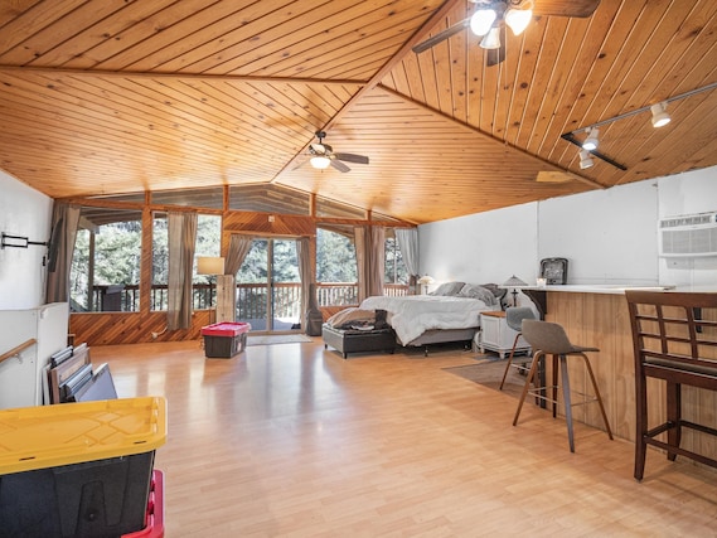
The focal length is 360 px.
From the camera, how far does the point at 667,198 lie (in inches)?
177

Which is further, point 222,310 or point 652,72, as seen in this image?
point 222,310

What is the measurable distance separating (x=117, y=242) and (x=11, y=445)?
6.22 m

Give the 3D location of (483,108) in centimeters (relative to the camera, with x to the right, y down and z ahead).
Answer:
(113, -146, 335)

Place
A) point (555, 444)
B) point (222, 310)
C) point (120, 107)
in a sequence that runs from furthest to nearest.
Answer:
point (222, 310) > point (120, 107) > point (555, 444)

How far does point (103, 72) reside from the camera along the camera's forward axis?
95.7 inches

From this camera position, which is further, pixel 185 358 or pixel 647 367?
pixel 185 358

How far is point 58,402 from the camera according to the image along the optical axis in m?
2.16

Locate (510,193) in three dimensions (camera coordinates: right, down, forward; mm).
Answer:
(2365, -1181, 5758)

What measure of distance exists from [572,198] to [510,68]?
345 cm

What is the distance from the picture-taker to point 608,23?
2237mm

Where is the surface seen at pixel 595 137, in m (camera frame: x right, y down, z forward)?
(2.21, -1.23, 3.49)

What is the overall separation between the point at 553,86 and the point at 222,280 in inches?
217

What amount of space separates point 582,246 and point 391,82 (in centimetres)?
391

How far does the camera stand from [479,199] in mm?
6306

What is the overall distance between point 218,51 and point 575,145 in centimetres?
355

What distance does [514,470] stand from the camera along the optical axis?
2205 millimetres

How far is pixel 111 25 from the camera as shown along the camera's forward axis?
196cm

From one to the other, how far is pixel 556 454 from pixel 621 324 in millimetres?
1046

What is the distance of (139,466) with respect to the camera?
99cm

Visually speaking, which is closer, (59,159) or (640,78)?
(640,78)

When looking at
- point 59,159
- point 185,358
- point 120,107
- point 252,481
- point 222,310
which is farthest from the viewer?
point 222,310

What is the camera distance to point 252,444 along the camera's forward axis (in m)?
2.48
